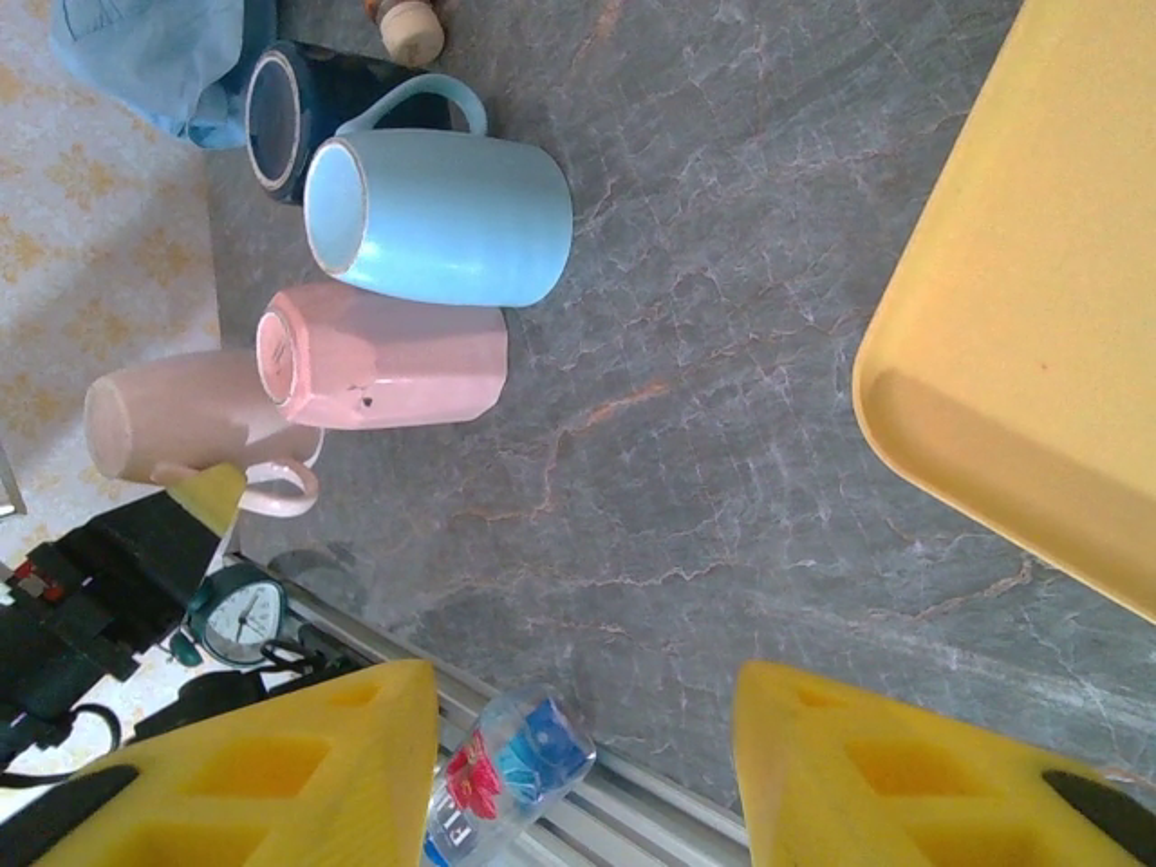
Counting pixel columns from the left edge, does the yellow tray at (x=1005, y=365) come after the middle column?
Yes
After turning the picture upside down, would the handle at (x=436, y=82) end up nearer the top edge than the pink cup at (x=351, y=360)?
No
